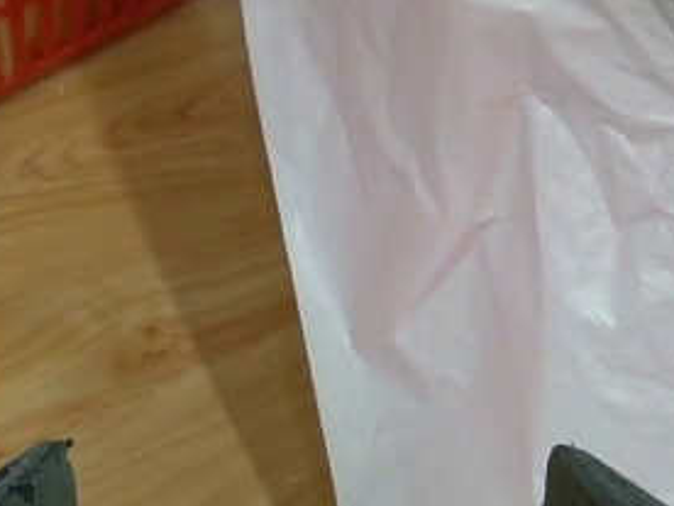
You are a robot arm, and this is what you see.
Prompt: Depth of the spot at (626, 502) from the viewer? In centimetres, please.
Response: approximately 11.8cm

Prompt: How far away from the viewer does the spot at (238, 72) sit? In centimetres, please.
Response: approximately 49.8cm

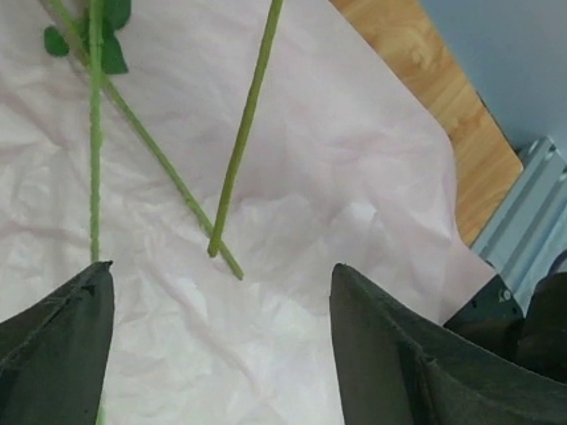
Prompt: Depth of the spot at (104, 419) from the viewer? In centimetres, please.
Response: approximately 31.1cm

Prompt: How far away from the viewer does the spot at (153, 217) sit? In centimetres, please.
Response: approximately 35.6cm

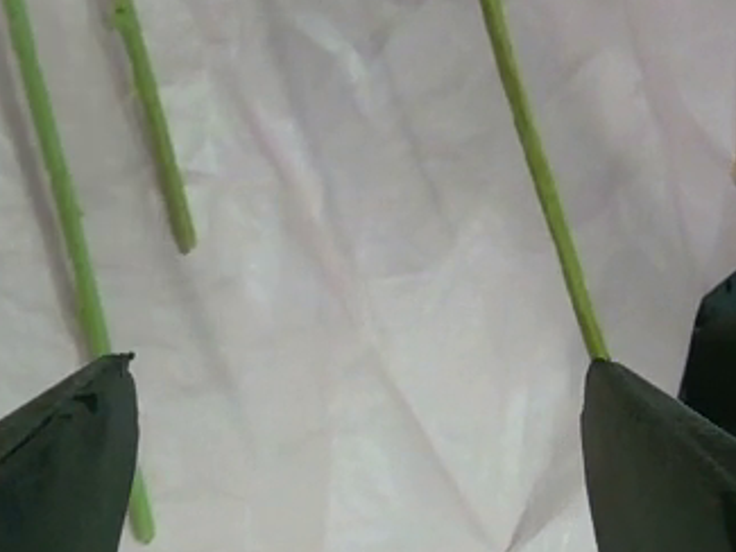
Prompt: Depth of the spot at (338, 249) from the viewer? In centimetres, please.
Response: approximately 30.3cm

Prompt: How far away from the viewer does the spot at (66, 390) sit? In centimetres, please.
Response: approximately 12.5cm

